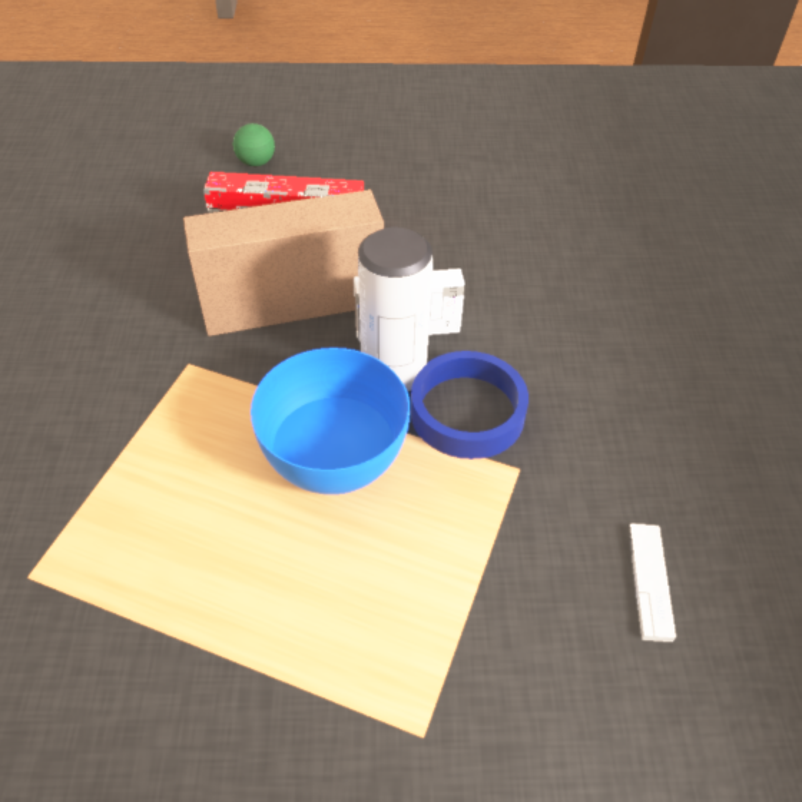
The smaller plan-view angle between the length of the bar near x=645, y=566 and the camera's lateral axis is 86 degrees.
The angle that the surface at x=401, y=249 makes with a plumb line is 90 degrees.
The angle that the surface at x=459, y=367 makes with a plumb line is 0 degrees.
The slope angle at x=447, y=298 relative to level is 90 degrees.
